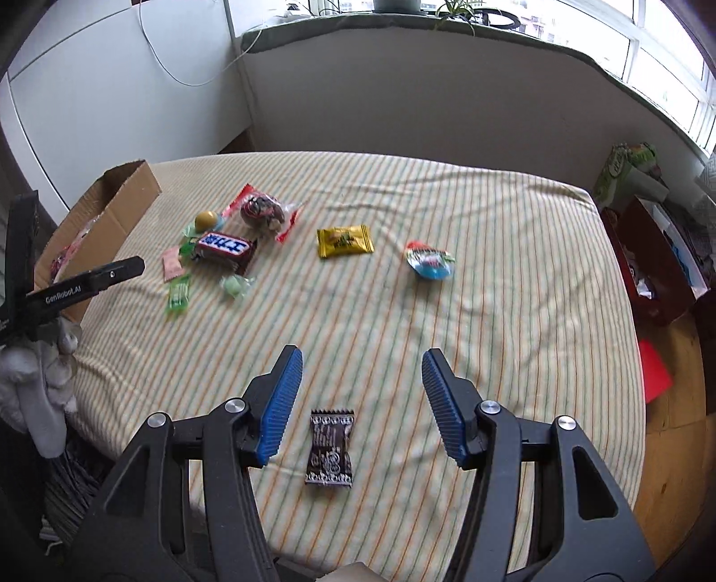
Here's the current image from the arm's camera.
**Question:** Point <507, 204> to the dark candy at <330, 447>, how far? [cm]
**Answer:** 28.7 cm

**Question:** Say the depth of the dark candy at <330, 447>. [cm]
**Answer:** 14.3 cm

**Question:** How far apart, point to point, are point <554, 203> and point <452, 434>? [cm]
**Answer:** 31.5 cm

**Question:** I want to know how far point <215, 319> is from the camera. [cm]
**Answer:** 20.7 cm

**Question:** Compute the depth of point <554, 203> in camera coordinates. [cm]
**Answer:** 26.2 cm

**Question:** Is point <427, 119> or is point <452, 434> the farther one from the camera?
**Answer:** point <427, 119>

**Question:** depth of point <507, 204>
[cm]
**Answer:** 26.5 cm

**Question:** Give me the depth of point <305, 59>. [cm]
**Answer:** 54.0 cm

